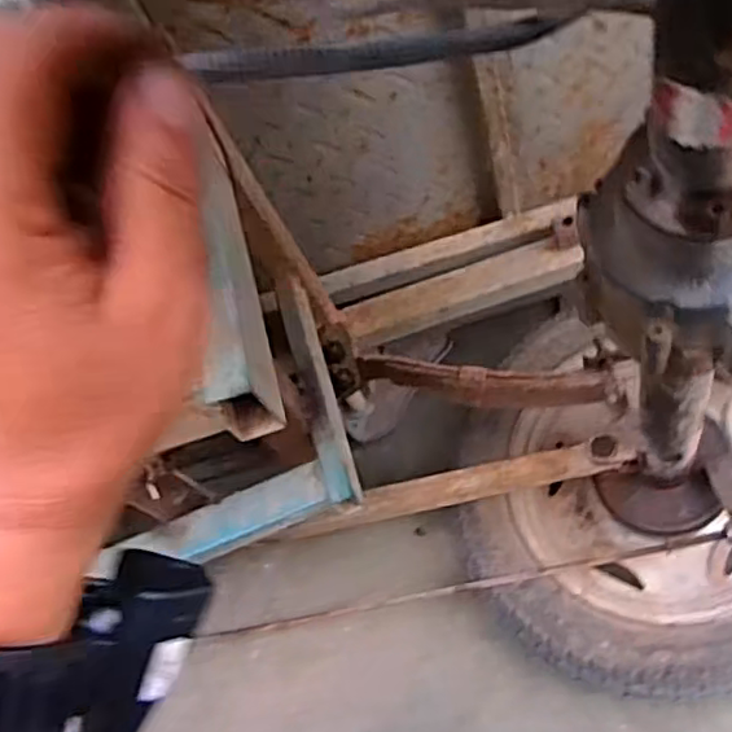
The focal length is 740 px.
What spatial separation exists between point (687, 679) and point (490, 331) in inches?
19.98

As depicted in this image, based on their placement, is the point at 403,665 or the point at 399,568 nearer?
the point at 403,665

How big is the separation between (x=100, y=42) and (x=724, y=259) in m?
0.282

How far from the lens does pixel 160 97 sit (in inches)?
8.56

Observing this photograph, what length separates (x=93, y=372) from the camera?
205 mm

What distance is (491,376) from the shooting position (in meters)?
0.703

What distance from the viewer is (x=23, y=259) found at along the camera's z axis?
197 millimetres

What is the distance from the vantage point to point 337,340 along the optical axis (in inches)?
30.22

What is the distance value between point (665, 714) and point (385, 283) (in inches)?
21.12

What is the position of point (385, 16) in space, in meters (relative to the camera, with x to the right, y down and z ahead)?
(0.027, -0.266, 0.656)

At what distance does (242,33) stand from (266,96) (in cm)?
6.6

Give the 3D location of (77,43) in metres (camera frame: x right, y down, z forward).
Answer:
(-0.061, -0.069, 0.203)

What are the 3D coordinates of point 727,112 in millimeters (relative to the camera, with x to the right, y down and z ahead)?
(152, -104, 308)

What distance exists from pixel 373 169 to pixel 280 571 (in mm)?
433

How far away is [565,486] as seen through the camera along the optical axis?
0.757 metres

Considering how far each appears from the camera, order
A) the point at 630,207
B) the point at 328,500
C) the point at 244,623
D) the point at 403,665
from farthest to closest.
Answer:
the point at 244,623 → the point at 403,665 → the point at 328,500 → the point at 630,207

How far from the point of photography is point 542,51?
70.2 centimetres

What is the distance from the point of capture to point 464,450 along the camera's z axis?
0.768m

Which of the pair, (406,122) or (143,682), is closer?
(143,682)

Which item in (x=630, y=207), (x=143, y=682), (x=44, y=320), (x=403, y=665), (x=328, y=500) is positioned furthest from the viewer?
(x=403, y=665)

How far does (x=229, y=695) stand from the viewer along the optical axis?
29.25 inches

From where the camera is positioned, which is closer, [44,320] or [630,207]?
[44,320]
